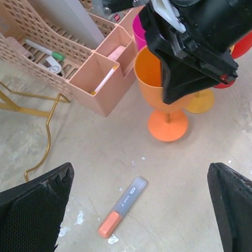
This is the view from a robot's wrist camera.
the orange cap at 110,224 depth value: 0.402 m.
the orange cap at 110,224 L/R: Left.
